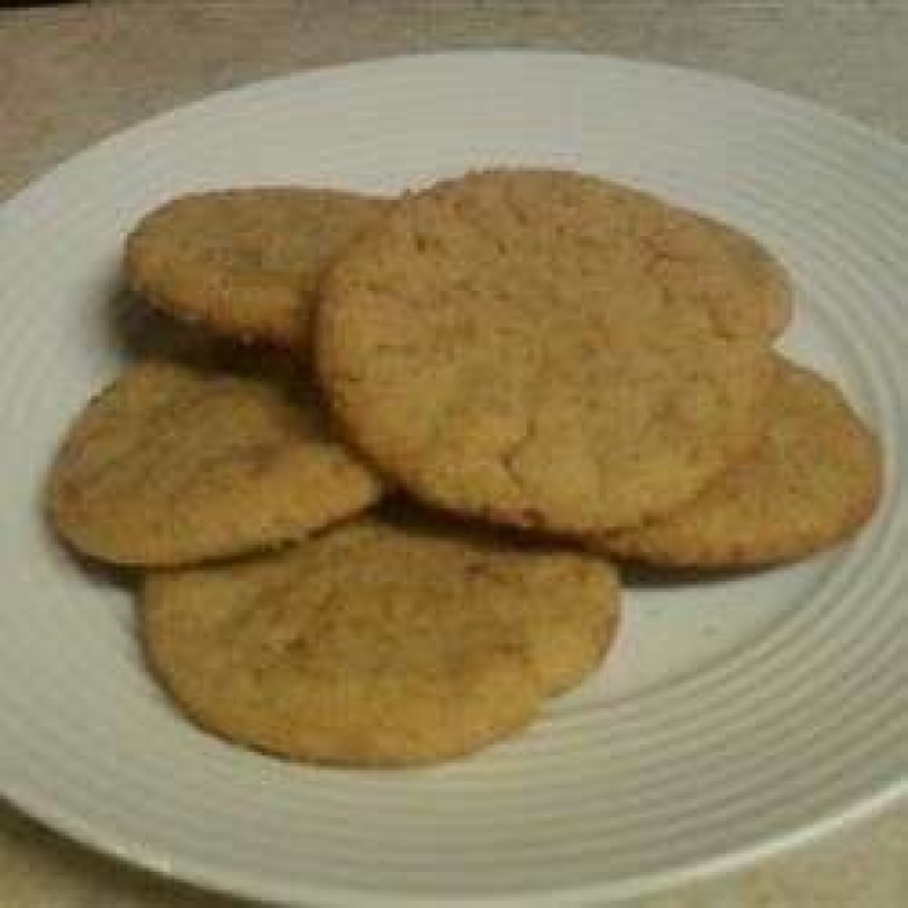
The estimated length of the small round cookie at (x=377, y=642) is 0.07 m.
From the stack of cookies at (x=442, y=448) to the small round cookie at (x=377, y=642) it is 0.03 m.
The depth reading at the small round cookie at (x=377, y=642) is 0.44 m.
